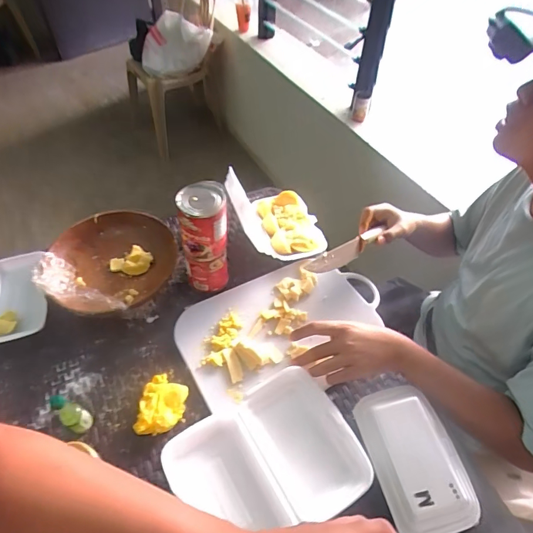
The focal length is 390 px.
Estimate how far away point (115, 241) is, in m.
0.694
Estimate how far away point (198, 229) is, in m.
0.639
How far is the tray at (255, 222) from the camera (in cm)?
78.3
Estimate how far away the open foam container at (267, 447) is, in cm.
52.6
